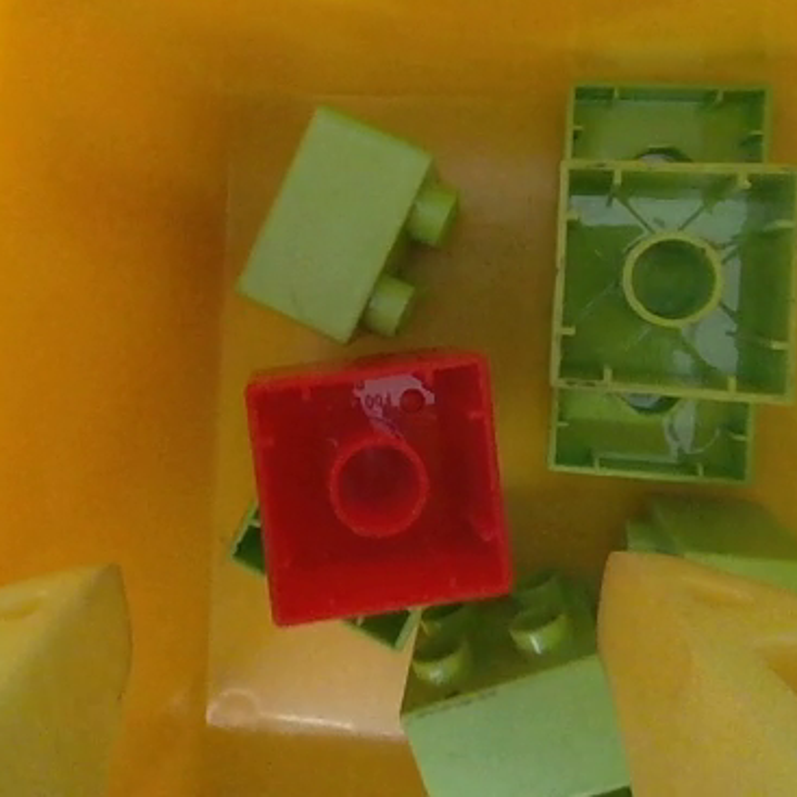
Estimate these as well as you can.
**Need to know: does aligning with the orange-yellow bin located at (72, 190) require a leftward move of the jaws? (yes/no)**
Yes

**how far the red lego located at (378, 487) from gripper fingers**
Around 2.4 cm

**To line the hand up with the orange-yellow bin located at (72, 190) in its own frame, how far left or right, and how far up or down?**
Left 3.5 cm, up 3.7 cm

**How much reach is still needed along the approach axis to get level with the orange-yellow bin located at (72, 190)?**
Around 2.9 cm

